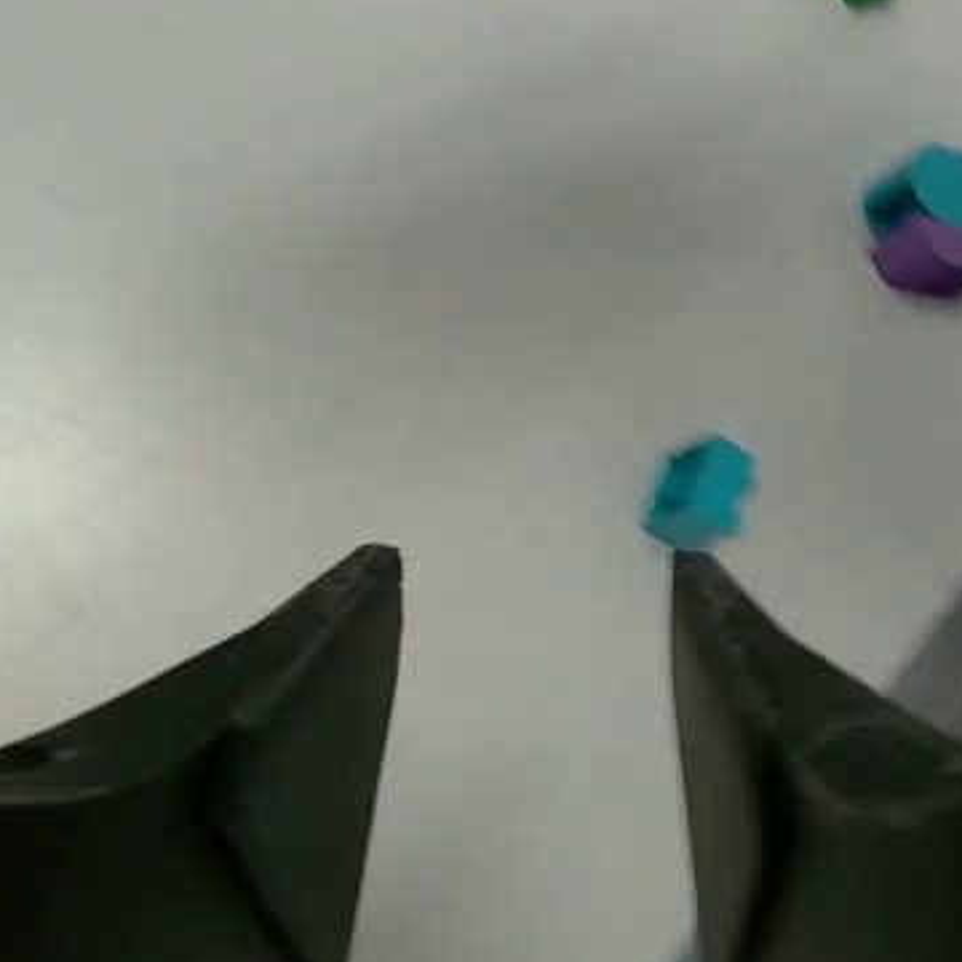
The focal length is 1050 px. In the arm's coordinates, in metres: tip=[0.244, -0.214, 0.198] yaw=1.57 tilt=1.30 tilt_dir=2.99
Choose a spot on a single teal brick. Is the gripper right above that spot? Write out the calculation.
Single teal brick: at (698, 490)
Spot straight below the gripper: (264, 715)
Gap right in the image ≈ 0.128 m
Gap up in the image ≈ 0.078 m
Image right, in the arm's axes = (cos(yaw), sin(yaw)) = (cos(1.57), sin(1.57)) = (0.001, 1.000)
Image up, in the arm's axes = (-sin(yaw), cos(yaw)) = (-1.000, 0.001)
Move = gap right × image right + gap up × image up = 0.128 × (0.001, 1.000) + 0.078 × (-1.000, 0.001) = (-0.078, 0.128) m
New position = tip + move = (0.244, -0.214) + (-0.078, 0.128) = (0.166, -0.086) m
Length of the move = √((-0.078)² + 0.128²) = 0.150 m
Lined up (within 0.02 m)? 0.150 ≥ 0.02, so no
